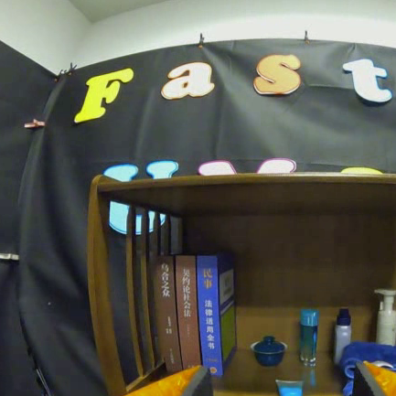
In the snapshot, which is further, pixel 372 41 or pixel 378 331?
pixel 372 41

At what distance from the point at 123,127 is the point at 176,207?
2.748ft

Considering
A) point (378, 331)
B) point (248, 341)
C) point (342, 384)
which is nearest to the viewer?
point (342, 384)

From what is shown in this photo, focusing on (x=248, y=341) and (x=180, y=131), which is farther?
(x=180, y=131)

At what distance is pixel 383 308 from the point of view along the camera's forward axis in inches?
18.38

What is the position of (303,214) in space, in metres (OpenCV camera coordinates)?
(0.238, 0.040, 0.646)

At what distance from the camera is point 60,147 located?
129.4cm

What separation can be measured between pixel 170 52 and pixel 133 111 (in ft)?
1.43

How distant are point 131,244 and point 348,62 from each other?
128.2cm

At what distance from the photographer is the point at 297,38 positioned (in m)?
1.25

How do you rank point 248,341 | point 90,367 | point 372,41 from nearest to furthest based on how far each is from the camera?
point 248,341, point 90,367, point 372,41

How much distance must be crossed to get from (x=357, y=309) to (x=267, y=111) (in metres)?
0.90

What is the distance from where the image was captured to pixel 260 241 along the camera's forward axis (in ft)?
2.20

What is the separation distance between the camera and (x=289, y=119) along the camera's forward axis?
1093mm

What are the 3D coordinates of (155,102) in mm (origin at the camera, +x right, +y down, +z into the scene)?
(-212, -488, 1268)

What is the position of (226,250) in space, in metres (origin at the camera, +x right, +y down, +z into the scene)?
(0.065, 0.140, 0.694)

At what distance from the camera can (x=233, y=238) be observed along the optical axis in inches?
27.34

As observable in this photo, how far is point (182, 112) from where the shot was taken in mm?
1217

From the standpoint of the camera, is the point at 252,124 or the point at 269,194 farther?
the point at 252,124

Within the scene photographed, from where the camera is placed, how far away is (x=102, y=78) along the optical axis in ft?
4.57

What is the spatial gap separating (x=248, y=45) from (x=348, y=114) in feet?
2.08

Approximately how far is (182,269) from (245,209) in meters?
0.19

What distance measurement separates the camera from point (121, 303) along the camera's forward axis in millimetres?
1032
